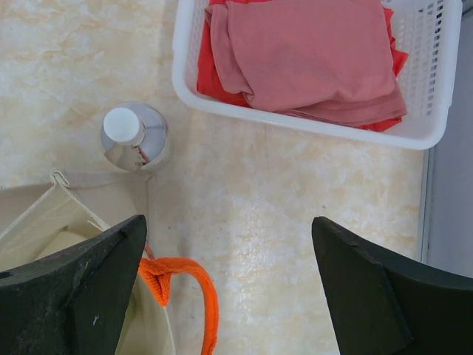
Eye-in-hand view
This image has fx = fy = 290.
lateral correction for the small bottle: Left
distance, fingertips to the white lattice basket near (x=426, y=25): 17.3 inches
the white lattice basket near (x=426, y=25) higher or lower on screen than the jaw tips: Higher
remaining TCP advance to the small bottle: 4.4 inches
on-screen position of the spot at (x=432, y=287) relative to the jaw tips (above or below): Below
